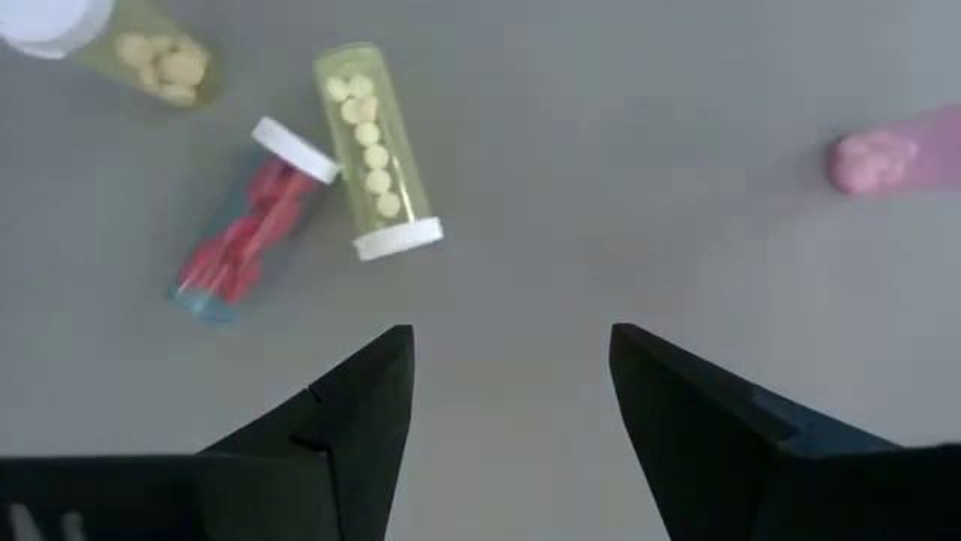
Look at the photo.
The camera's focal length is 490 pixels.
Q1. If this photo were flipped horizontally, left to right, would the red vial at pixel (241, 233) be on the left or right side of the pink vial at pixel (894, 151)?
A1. right

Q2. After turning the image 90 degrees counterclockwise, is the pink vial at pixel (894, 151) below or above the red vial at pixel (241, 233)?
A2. above

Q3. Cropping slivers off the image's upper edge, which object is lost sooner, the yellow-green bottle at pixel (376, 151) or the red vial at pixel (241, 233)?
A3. the yellow-green bottle

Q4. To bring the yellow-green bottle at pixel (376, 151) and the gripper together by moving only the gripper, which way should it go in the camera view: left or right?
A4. left

